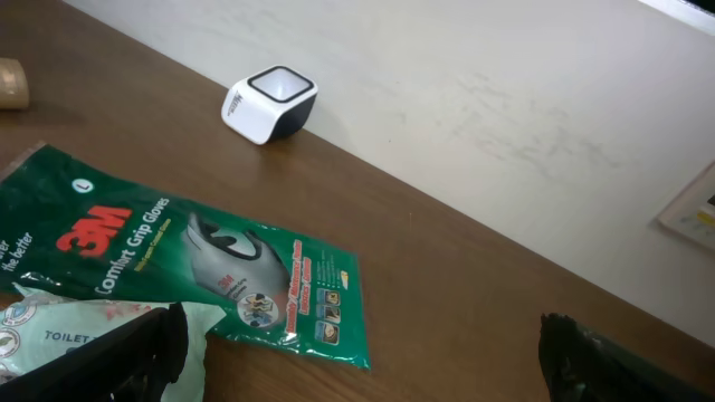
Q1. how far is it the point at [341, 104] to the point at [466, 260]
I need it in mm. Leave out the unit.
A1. 326

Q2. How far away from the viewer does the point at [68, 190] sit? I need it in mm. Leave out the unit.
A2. 296

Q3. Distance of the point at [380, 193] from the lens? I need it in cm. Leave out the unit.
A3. 56.0

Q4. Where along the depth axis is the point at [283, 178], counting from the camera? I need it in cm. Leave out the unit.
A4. 48.0

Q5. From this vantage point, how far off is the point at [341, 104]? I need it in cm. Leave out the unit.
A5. 61.8

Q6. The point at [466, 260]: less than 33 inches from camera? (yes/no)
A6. Yes

